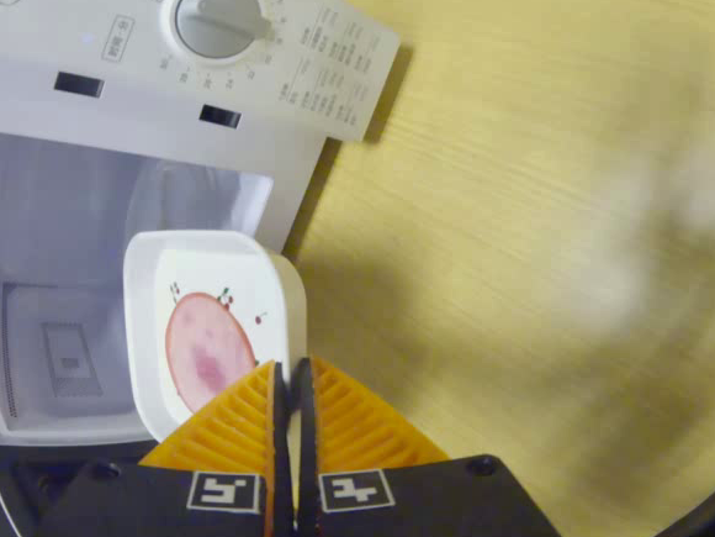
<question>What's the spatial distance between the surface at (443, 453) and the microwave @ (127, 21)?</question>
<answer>19.1 cm</answer>
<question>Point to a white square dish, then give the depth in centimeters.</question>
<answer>(213, 316), 19.9 cm</answer>
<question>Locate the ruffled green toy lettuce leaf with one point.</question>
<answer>This photo doesn't show any ruffled green toy lettuce leaf.</answer>
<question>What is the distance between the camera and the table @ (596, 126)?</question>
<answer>15.2 cm</answer>
